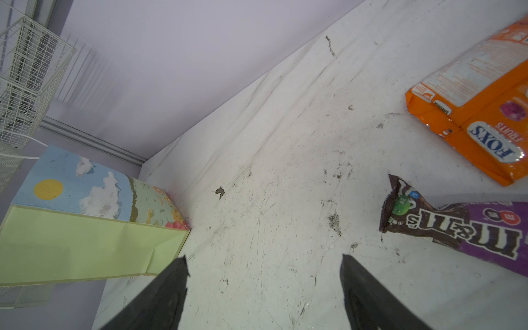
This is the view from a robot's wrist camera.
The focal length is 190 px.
**Question:** If the gripper moved left, as seen from its wrist camera, would that carry it toward the dark purple bar wrapper at (479, 227)?
**Answer:** No.

**Question:** One statement says the orange packet at (470, 101) is right of the image centre; another says it is left. Which should be rejected, the first or the second?
**Answer:** The second.

**Question:** Which way, right or left, would I slide the gripper in a photo edit to move it toward the orange packet at (470, 101)?
**Answer:** Right.

